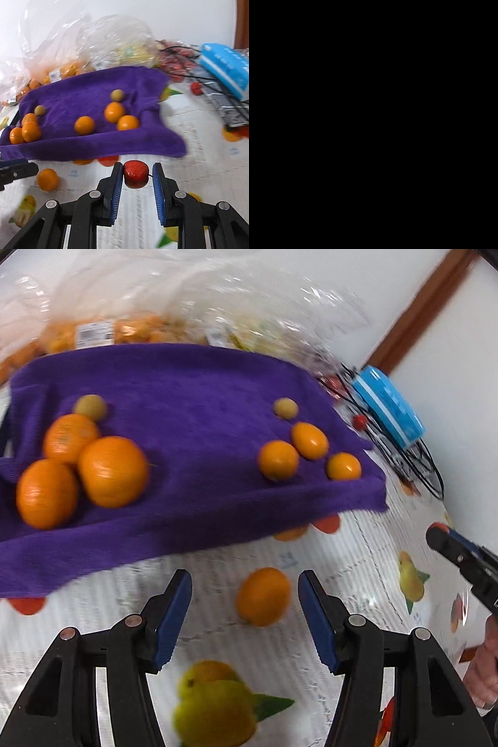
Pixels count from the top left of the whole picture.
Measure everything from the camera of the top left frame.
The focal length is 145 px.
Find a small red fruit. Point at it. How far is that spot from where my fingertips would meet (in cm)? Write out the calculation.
Where the fingertips would meet: pixel (139, 170), depth ~ 12.9 cm
Small red fruit: pixel (136, 173), depth ~ 11.0 cm
Ahead = object depth - fingertip depth = 11.0 - 12.9 = -1.9 cm
Right of the fingertips ~ -0.3 cm
Down from the fingertips ~ -0.3 cm
Straight-line distance = sqrt(ahead**2 + right**2 + down**2) = sqrt((-1.9)**2 + (-0.3)**2 + (-0.3)**2) = 1.9 cm
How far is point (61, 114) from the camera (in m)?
0.283
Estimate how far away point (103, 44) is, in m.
0.288
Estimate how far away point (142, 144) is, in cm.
19.3
